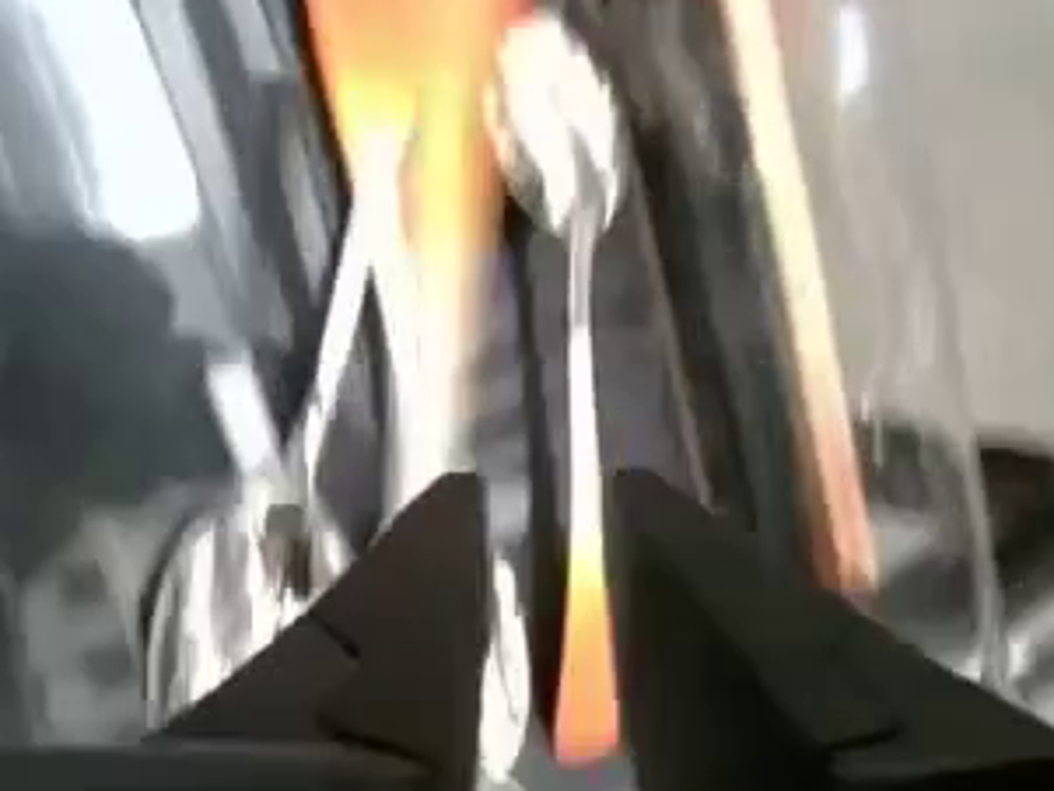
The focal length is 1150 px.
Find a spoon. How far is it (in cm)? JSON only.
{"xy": [555, 131], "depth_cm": 24.7}
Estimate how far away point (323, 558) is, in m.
0.23
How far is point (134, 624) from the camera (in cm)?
22.0
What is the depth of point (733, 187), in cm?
25.7
